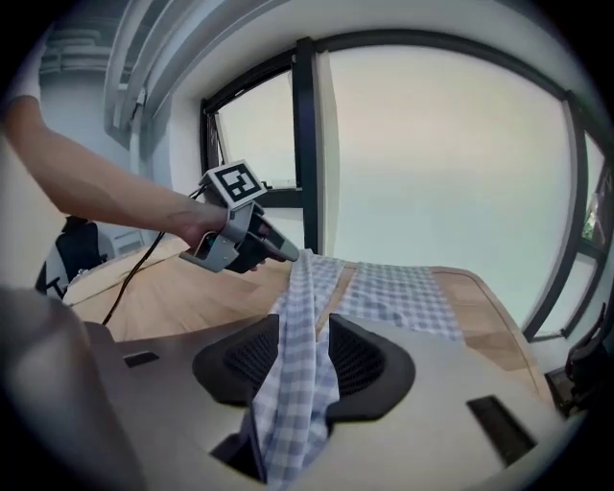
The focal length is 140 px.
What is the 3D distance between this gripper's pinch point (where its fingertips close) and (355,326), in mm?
49

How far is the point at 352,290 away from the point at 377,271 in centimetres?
10.1

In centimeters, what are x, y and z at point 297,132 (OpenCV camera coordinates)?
(-2.8, -51.8, 58.2)

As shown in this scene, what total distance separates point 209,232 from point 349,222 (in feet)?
2.194

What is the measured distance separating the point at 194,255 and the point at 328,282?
0.242 m

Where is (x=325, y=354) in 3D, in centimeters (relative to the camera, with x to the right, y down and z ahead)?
(2.4, 12.4, 13.8)

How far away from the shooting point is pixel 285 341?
0.164m

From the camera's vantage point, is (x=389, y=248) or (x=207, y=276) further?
(x=389, y=248)

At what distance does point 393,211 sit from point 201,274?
2.573ft

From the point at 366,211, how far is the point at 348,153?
0.294 m

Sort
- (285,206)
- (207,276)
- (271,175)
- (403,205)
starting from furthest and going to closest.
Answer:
(271,175)
(285,206)
(403,205)
(207,276)

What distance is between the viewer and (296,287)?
279mm

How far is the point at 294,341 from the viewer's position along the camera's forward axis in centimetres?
16.3

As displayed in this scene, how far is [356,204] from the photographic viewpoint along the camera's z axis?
684mm

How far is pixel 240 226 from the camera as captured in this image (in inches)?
6.96

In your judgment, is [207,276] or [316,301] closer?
[316,301]

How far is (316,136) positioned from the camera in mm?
551

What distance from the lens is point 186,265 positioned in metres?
0.378

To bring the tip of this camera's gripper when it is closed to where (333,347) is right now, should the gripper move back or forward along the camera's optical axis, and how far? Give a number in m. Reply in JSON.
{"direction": "back", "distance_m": 0.019}

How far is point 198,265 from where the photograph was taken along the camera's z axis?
0.159 metres

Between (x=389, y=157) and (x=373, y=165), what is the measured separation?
0.260 ft

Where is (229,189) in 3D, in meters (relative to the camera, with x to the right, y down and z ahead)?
(-0.096, -0.070, 0.171)

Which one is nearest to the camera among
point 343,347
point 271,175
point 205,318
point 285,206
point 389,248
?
point 343,347

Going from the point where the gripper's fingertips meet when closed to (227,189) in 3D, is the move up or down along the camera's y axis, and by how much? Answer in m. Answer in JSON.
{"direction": "up", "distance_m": 0.123}

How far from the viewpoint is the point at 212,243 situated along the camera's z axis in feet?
0.576

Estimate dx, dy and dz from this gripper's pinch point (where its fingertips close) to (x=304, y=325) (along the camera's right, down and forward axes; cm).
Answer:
(0.8, 6.4, 8.3)

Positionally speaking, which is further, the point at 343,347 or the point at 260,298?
the point at 260,298
